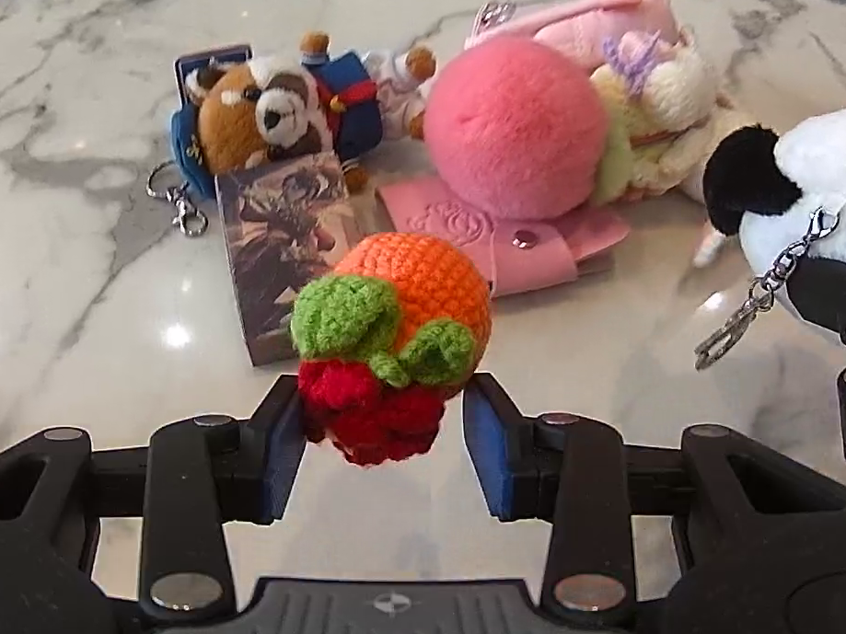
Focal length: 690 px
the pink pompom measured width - 2.9 inches
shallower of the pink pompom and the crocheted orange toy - the crocheted orange toy
